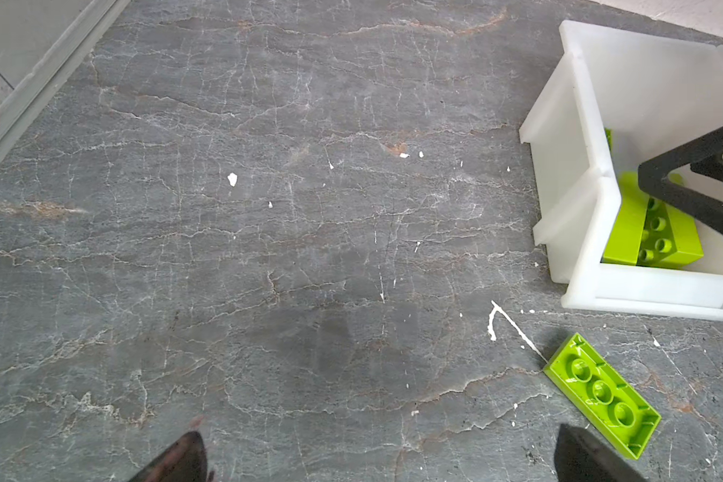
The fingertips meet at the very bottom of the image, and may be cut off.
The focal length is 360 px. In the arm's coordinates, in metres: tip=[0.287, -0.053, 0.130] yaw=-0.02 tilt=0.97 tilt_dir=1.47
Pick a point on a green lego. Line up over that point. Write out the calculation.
Green lego: pixel (582, 374)
Spot straight below the gripper: (358, 461)
Gap right in the picture ≈ 0.139 m
Gap up in the picture ≈ 0.044 m
Picture right, in the arm's axes = (cos(yaw), sin(yaw)) = (cos(-0.02), sin(-0.02)) = (1.000, -0.020)
Picture up, in the arm's axes = (-sin(yaw), cos(yaw)) = (0.020, 1.000)
Move = gap right × picture right + gap up × picture up = 0.139 × (1.000, -0.020) + 0.044 × (0.020, 1.000) = (0.140, 0.041) m
Target = tip + move = (0.287, -0.053) + (0.140, 0.041) = (0.427, -0.012) m
Distance to move = √(0.140² + 0.041²) = 0.146 m
Lined up to begin with (within 0.02 m)? 0.146 ≥ 0.02, so no
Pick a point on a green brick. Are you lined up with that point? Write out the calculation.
Green brick: pixel (625, 238)
Spot straight below the gripper: (358, 461)
Gap right in the picture ≈ 0.174 m
Gap up in the picture ≈ 0.120 m
Picture right, in the arm's axes = (cos(yaw), sin(yaw)) = (cos(-0.02), sin(-0.02)) = (1.000, -0.020)
Picture up, in the arm's axes = (-sin(yaw), cos(yaw)) = (0.020, 1.000)
Move = gap right × picture right + gap up × picture up = 0.174 × (1.000, -0.020) + 0.120 × (0.020, 1.000) = (0.176, 0.117) m
Target = tip + move = (0.287, -0.053) + (0.176, 0.117) = (0.463, 0.064) m
Distance to move = √(0.176² + 0.117²) = 0.211 m
Lined up (within 0.02 m)? 0.211 ≥ 0.02, so no
